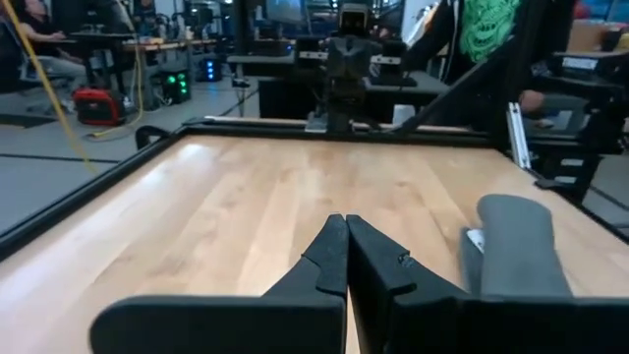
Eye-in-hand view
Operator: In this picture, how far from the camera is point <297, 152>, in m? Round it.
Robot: about 0.65m
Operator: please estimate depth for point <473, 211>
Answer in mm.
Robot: about 442mm
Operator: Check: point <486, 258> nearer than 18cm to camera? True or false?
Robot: false
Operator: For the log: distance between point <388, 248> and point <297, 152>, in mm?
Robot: about 574mm
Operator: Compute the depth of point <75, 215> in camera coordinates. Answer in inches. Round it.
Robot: about 16in
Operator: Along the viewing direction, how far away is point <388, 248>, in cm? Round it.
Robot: about 8cm
